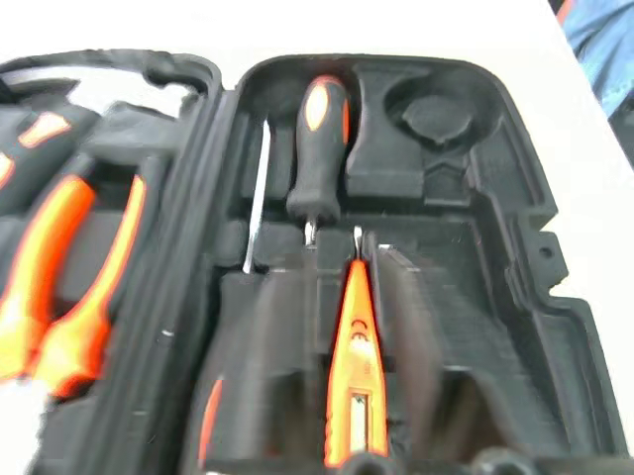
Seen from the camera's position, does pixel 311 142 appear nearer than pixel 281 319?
No

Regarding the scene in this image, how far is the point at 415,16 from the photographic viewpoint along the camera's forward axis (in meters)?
0.288

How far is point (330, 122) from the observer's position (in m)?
0.187

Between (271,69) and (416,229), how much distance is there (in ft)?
0.394

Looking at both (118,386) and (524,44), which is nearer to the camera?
(118,386)

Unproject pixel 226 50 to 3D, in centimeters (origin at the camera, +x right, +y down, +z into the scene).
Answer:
(-6.3, -13.4, 27.0)

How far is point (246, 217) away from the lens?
16.6 cm

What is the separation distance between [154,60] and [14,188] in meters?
0.104

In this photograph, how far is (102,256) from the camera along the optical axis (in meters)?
0.156

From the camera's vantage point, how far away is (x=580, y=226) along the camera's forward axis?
0.181 meters

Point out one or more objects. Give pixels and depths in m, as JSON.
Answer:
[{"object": "all-orange screwdriver", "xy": [352, 366], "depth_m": 0.119}]

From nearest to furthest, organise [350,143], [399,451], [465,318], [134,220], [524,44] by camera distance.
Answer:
[465,318] < [399,451] < [134,220] < [350,143] < [524,44]

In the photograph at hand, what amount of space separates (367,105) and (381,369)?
0.134m

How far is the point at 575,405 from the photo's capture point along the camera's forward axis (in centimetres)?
11.7

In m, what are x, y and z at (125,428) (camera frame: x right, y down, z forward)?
(-0.056, 0.055, 0.114)

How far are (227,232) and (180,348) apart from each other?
0.050 m

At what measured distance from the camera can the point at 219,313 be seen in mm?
140

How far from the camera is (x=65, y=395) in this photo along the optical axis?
0.125 metres
